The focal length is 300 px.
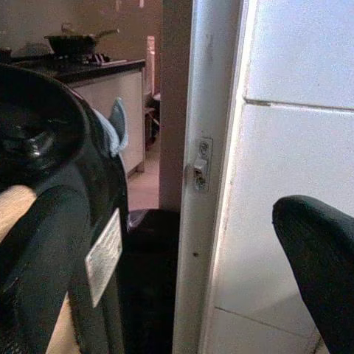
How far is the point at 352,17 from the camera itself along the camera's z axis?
234 mm

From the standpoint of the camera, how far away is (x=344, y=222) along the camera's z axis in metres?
0.078

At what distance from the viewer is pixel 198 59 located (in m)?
0.270

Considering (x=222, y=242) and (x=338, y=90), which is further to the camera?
(x=222, y=242)

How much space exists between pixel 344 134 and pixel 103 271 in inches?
9.42

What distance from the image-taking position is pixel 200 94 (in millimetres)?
284

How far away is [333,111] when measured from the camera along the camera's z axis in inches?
10.48

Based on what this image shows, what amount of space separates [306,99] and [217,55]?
0.285 ft

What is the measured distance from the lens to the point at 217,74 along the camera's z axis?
273mm

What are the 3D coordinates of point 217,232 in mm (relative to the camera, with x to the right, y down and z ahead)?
(46, 64, 351)

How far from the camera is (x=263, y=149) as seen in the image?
298 millimetres

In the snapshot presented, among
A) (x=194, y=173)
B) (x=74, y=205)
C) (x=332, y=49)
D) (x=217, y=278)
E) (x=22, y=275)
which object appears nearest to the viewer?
(x=22, y=275)

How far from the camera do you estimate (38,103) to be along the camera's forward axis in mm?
247

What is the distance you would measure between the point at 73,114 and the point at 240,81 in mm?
149

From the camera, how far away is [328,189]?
0.975 ft

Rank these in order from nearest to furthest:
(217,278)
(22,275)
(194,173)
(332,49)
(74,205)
(22,275) < (74,205) < (332,49) < (194,173) < (217,278)

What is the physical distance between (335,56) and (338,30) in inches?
0.76

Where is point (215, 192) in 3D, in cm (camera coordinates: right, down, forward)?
(4.1, 1.7, 32.5)

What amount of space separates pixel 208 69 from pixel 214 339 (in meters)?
0.376

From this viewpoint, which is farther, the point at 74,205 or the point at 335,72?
the point at 335,72

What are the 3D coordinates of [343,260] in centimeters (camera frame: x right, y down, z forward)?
(3.8, 1.9, 7.1)

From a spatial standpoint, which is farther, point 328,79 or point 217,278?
point 217,278

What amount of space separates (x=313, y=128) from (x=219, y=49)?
10.9 cm
